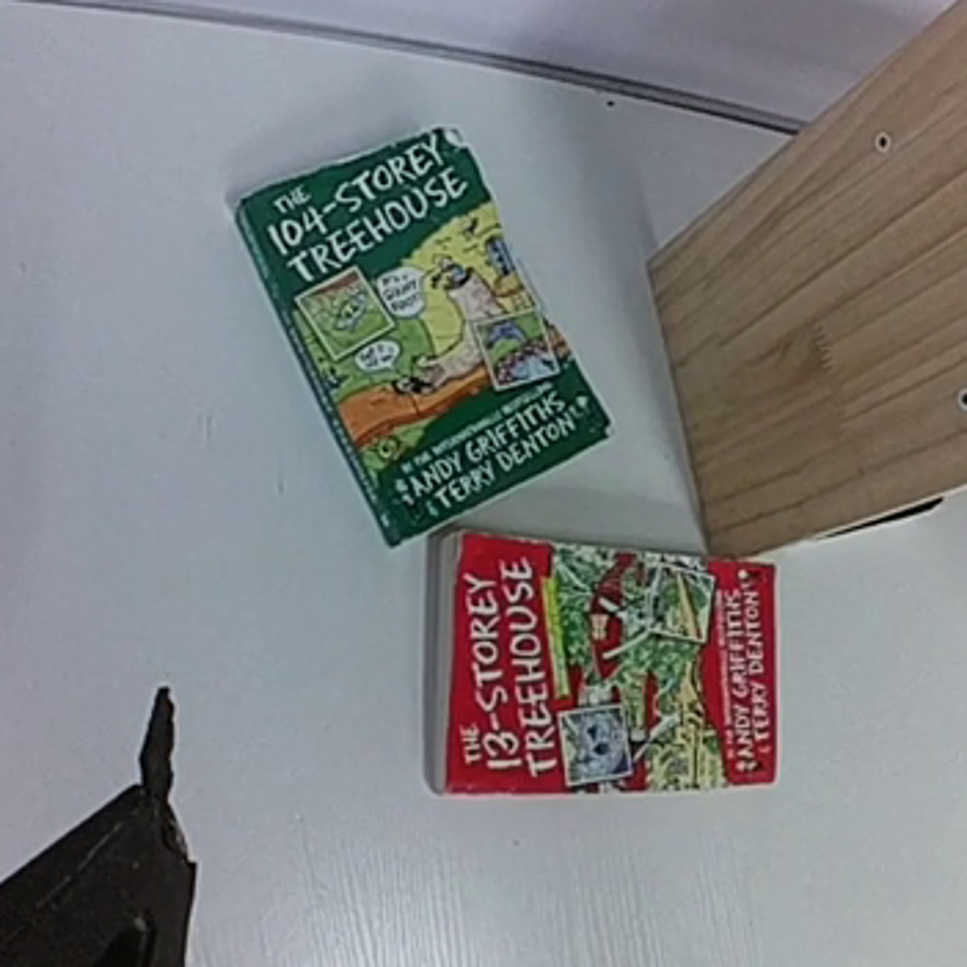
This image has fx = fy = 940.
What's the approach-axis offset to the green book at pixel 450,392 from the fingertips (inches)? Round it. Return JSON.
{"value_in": 14}

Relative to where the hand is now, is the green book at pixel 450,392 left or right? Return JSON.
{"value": "left"}

